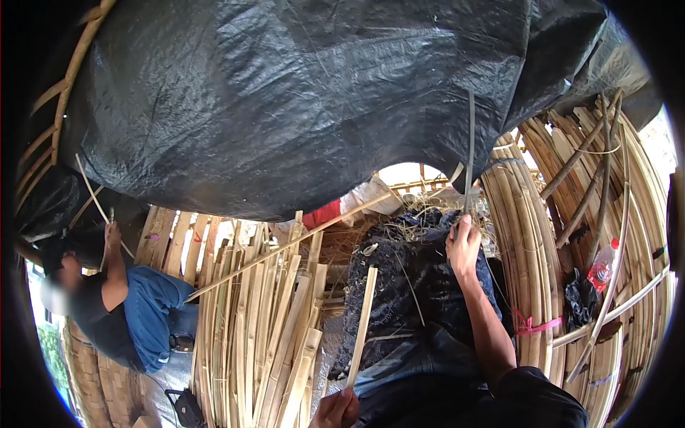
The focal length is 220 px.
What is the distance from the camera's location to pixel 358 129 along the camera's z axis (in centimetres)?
55.4

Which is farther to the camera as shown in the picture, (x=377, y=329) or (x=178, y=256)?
(x=178, y=256)

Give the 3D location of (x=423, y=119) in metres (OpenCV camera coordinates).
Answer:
(0.242, -0.328, 0.628)

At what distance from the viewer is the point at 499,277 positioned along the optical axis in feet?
1.66

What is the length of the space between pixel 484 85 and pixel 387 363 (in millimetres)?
724

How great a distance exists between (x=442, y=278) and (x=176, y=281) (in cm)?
100.5

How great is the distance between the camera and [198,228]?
0.92 m

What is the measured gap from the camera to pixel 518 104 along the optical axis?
1.295ft

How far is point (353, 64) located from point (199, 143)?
0.44m

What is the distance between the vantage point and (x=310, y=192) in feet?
2.45

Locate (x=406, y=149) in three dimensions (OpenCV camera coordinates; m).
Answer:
(0.218, -0.267, 0.774)

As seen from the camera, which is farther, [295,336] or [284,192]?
[284,192]

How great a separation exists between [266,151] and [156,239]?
2.525 ft

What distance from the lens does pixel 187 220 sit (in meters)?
0.83

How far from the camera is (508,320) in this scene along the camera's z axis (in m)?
0.43

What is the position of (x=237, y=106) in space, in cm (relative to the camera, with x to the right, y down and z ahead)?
(-24.5, -25.3, 39.2)

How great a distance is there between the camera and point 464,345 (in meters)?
0.38

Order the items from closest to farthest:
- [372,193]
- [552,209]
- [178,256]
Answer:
1. [552,209]
2. [178,256]
3. [372,193]

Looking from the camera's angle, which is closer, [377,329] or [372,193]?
[377,329]

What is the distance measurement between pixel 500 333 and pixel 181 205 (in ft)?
3.67

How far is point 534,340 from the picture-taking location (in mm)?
336

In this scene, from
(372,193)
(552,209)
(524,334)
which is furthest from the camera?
(372,193)

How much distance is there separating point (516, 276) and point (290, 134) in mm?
711
